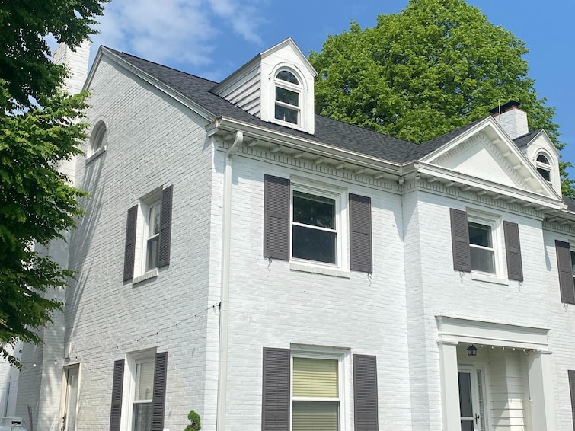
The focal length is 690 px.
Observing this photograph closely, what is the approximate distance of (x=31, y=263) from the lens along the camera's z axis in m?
14.7

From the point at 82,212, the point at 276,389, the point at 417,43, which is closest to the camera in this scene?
the point at 276,389

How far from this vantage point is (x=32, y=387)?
17.1 metres

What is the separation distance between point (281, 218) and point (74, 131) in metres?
4.18

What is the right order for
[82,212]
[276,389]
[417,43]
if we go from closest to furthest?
[276,389]
[82,212]
[417,43]

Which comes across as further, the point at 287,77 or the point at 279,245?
the point at 287,77

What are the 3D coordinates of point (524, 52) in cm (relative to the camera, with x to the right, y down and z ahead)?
(1101, -756, 3237)

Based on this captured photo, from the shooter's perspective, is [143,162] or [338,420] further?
[143,162]

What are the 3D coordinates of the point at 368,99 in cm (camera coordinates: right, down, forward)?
(345, -491, 2948)

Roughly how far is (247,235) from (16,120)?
447cm

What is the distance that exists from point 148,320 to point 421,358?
5.42 m

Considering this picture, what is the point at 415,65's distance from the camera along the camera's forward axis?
1175 inches

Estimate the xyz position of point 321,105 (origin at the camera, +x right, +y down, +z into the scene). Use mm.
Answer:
(1504, -4932, 31240)

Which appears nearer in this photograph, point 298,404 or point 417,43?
point 298,404

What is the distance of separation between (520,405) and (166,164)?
30.7 ft

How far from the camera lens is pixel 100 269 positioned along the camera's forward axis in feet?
52.8

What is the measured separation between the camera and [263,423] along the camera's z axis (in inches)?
456

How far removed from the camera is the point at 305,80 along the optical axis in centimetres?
1527

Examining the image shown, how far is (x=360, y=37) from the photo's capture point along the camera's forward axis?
3215 cm

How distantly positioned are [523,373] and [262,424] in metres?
6.99

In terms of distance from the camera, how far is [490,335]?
14631 mm

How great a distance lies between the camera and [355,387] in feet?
42.2

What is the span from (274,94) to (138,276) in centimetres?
476
